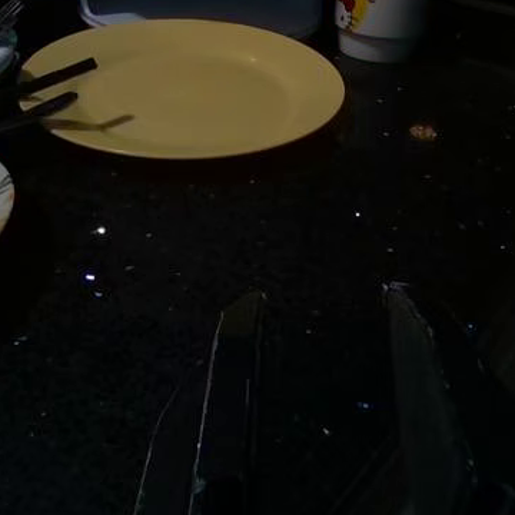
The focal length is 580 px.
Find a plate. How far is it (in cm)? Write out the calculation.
Pixel: (179, 87)
Edge pixels: (52, 89), (344, 89)
Span in the image = 344 - 52 = 292 px
Physical span ≈ 19.1 cm
Distance = focal length × physical span / span in the image = 580 × 19.1 / 292 = 37.9 cm
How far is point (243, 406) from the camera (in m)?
0.073
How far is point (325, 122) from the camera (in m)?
0.346
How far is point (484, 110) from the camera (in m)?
0.429
